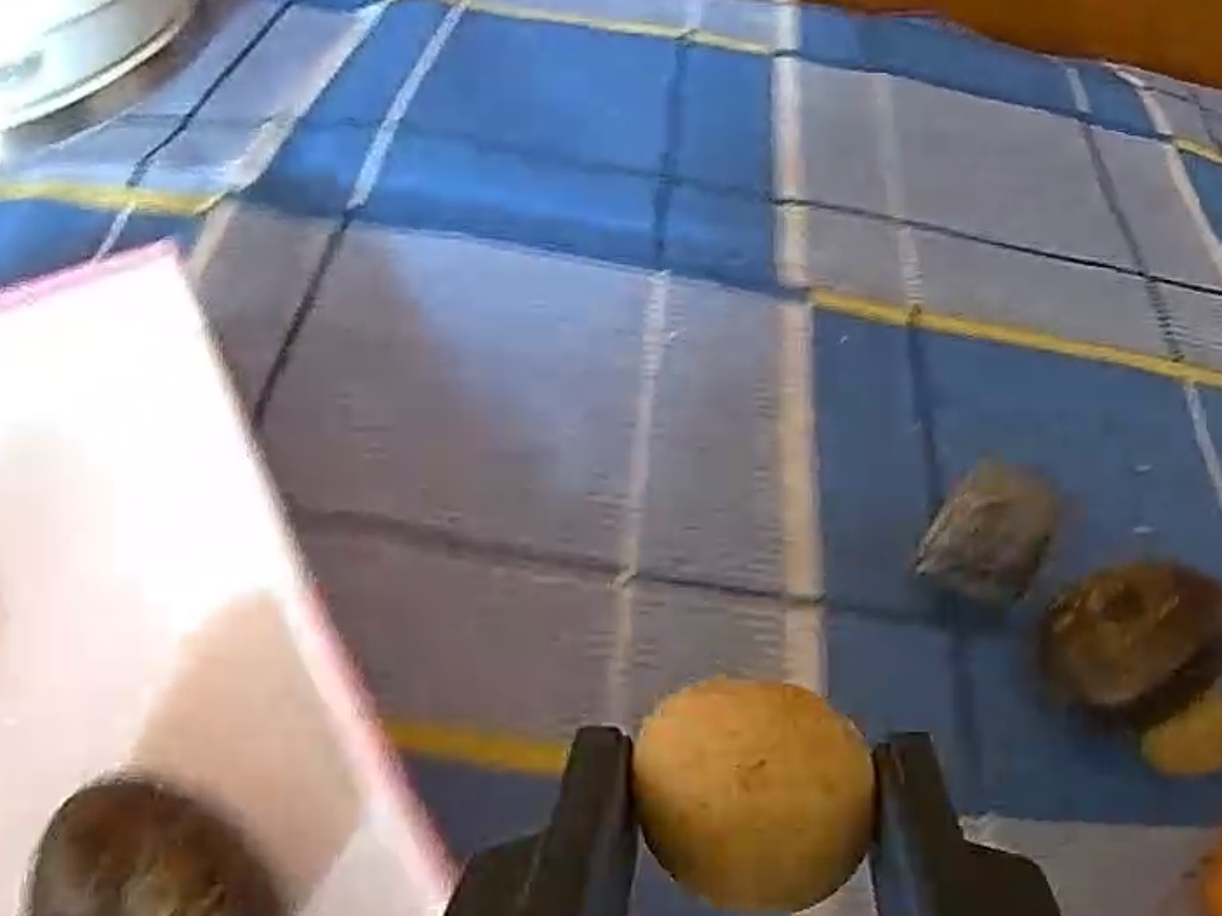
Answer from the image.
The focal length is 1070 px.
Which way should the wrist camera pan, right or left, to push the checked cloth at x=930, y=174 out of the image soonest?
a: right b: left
b

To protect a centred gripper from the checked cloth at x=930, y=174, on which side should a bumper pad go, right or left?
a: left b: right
b

